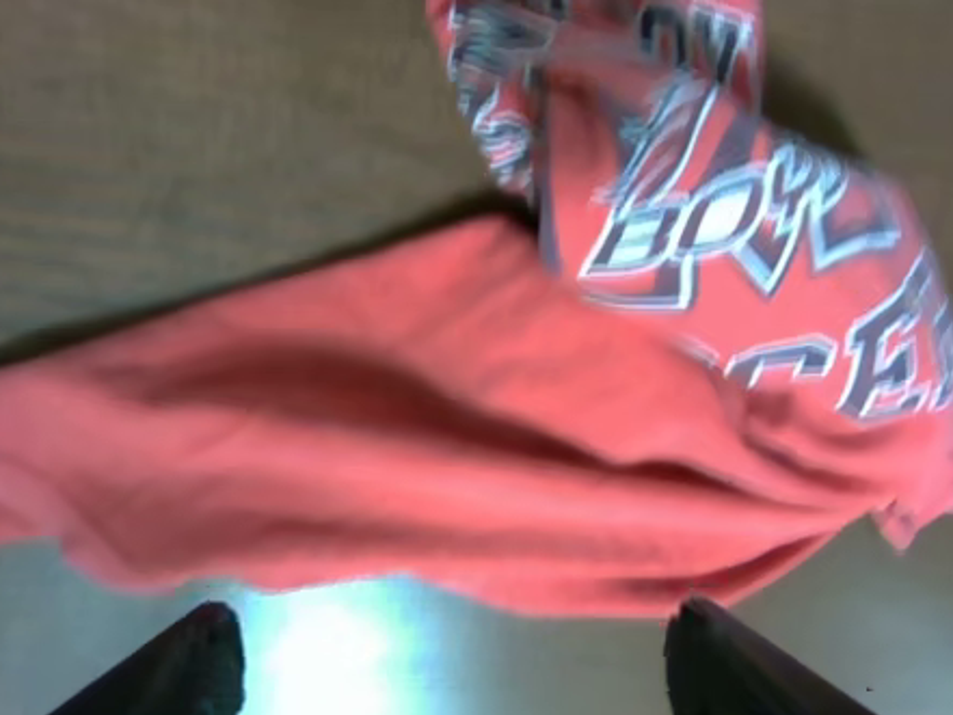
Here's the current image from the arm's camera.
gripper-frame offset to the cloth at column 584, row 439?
right 0.050m, down 0.067m, forward 0.168m

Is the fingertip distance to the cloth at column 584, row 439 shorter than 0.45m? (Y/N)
Y

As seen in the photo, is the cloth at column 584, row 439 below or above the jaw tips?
above

